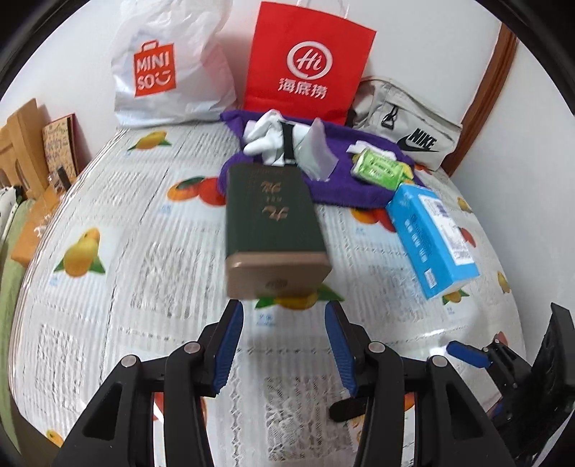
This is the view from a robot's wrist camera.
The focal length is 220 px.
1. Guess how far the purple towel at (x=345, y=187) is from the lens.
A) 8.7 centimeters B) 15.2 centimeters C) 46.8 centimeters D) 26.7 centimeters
D) 26.7 centimeters
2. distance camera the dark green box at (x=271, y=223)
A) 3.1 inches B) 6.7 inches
B) 6.7 inches
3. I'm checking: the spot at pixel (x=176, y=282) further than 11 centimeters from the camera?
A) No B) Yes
B) Yes
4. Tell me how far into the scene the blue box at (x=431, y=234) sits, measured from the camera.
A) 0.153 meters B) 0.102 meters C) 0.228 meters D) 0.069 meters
C) 0.228 meters
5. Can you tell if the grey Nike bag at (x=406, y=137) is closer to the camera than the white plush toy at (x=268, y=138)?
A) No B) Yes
A) No
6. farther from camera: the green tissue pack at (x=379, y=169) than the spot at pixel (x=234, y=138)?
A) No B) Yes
A) No
